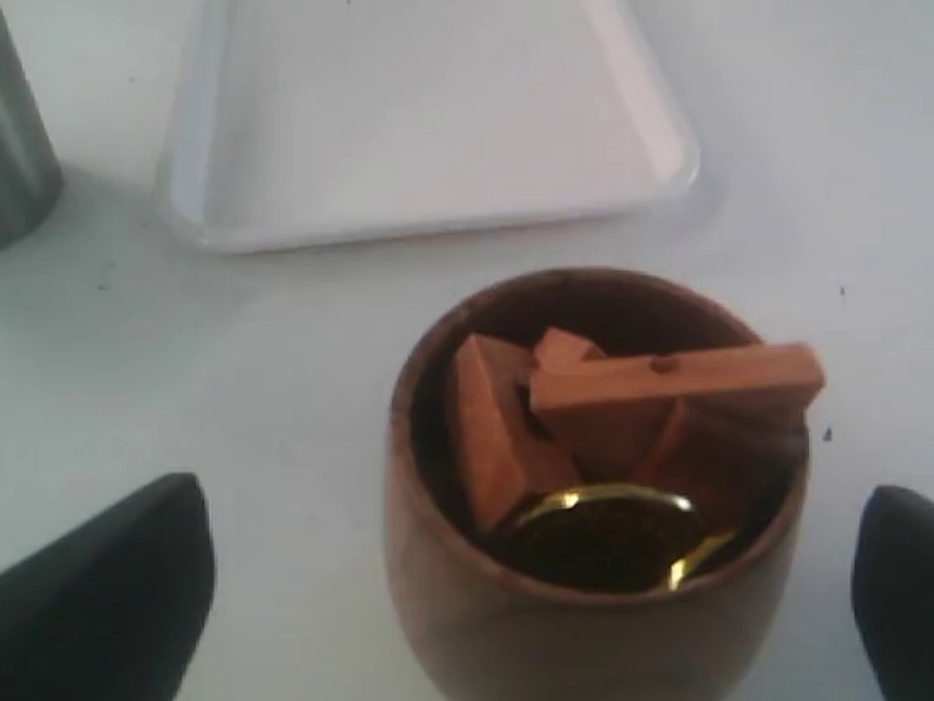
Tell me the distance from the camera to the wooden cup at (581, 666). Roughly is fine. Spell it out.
one hundred twenty millimetres
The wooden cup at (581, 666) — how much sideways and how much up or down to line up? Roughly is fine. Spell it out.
right: six millimetres / down: twelve millimetres
